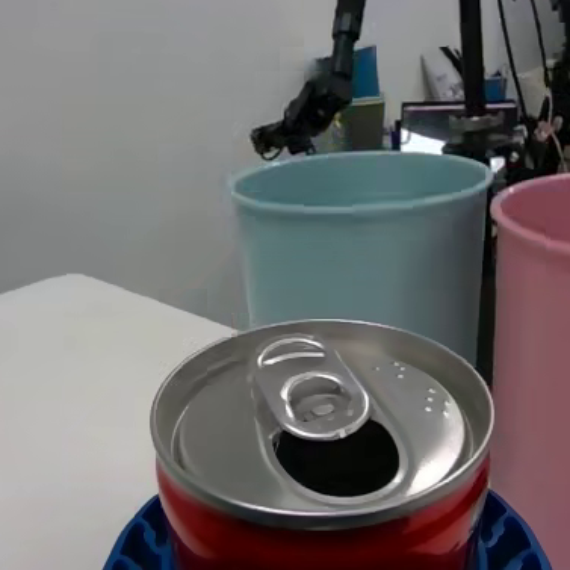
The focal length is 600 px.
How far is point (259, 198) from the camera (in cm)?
40.3
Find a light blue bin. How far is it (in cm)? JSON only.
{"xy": [415, 244], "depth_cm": 31.3}
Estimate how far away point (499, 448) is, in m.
0.31
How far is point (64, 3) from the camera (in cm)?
131.4
